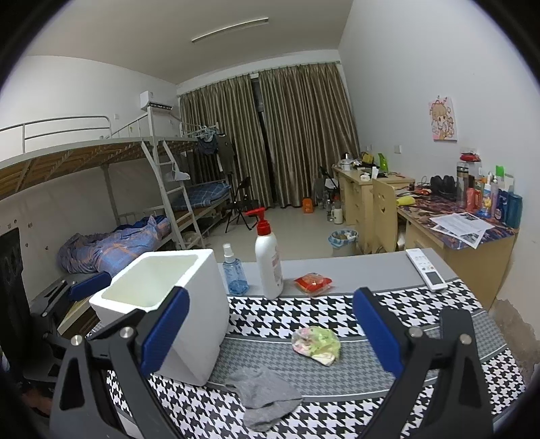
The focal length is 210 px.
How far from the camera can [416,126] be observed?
50.19 inches

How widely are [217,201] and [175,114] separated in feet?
7.26

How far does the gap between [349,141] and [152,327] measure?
3954 millimetres

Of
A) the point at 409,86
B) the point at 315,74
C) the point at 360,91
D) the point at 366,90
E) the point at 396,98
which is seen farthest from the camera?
the point at 315,74

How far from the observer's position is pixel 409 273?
425 mm

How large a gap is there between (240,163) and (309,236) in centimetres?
213.5

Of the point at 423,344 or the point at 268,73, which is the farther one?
the point at 268,73

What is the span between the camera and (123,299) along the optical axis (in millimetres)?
284

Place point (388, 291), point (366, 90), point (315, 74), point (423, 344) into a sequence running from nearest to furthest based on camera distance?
point (423, 344) → point (388, 291) → point (366, 90) → point (315, 74)

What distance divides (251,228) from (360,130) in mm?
2486

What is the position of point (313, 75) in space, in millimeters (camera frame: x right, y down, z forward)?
(804, -2858, 2996)

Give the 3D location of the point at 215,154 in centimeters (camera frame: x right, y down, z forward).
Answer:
(-97.5, -134.3, 342.5)

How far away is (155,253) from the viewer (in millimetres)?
365

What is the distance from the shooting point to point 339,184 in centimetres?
286.9

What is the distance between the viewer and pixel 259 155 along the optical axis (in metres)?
3.72

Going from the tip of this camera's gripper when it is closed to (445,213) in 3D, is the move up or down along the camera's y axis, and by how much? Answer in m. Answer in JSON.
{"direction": "up", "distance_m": 0.112}

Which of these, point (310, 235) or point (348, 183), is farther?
point (310, 235)

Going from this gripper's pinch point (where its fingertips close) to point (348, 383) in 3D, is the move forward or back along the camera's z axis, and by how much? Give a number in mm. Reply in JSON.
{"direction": "forward", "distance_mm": 94}

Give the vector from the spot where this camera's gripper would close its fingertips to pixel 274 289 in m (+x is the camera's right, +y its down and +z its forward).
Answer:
(0.008, 0.093, 0.309)

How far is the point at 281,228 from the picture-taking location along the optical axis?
2.97 meters

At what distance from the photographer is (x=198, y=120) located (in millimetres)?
3650

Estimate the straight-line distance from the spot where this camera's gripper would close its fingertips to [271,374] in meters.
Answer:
0.22

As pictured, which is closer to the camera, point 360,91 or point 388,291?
point 388,291

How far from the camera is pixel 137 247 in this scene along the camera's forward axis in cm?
137.7

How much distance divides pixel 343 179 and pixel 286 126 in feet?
5.28

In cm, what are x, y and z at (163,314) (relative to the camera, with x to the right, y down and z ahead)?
(-4.9, 3.9, 8.0)

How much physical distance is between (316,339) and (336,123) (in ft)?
12.61
